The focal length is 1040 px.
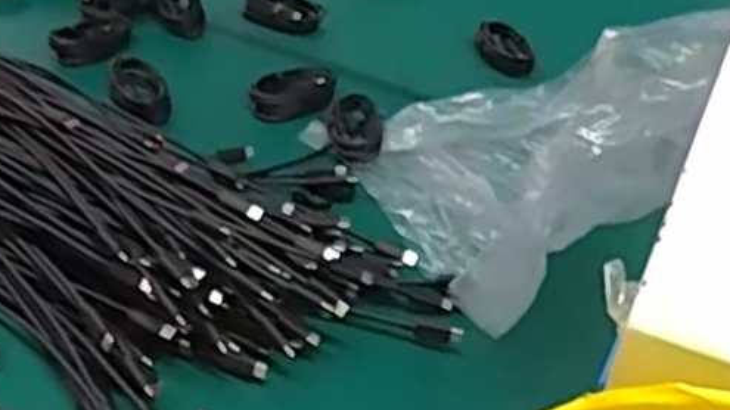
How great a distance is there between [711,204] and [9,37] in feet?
2.25

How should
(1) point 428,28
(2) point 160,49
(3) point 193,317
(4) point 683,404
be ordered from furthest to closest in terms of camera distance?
(1) point 428,28 → (2) point 160,49 → (3) point 193,317 → (4) point 683,404

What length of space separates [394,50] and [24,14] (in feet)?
1.04

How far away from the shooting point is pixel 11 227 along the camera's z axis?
1.928 ft

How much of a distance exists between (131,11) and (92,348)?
0.41m

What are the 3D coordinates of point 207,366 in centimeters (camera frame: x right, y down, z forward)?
(-8.5, 8.7, 55.9)

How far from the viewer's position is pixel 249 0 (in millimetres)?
906

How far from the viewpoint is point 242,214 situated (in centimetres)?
60.6

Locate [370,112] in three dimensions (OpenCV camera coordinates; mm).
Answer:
(4, -67, 763)

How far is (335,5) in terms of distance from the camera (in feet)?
3.15

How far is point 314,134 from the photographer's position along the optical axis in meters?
0.76

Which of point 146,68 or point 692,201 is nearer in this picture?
point 692,201

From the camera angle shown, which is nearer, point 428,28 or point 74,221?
point 74,221

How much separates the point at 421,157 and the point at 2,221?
11.59 inches

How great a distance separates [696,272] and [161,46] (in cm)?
63.6

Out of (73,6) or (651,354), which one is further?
(73,6)

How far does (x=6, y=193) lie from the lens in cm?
59.5

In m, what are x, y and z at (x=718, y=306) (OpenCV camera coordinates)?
(0.093, 0.027, 0.277)

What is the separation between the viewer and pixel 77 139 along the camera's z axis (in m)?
0.60

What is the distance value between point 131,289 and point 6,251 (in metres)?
0.08

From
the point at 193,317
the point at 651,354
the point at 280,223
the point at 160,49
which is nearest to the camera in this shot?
the point at 651,354

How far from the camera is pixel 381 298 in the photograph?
623 mm

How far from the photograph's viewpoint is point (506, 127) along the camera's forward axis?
0.75m
